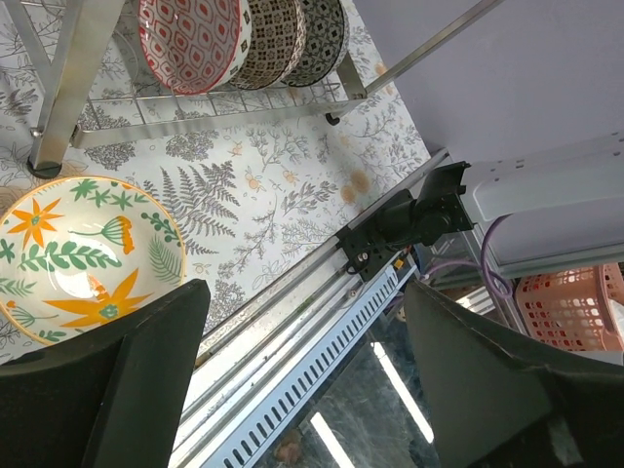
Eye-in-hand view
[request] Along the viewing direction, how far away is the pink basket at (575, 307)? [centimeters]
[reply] 73.7 centimeters
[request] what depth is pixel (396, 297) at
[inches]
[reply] 22.3 inches
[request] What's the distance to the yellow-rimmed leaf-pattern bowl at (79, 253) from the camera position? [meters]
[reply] 0.294 meters
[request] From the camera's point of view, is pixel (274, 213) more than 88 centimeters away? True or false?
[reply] false
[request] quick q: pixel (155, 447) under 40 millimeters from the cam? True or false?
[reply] false
